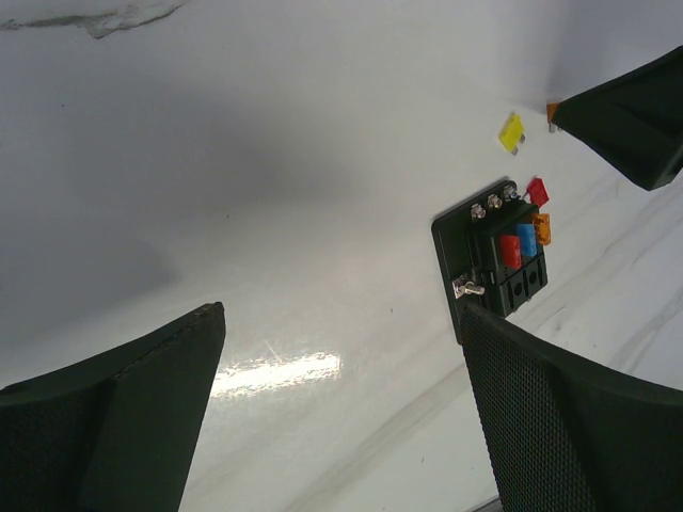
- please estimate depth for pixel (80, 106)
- 13.7 cm
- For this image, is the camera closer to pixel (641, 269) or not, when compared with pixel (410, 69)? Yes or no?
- no
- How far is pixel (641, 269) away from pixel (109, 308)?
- 42.8 cm
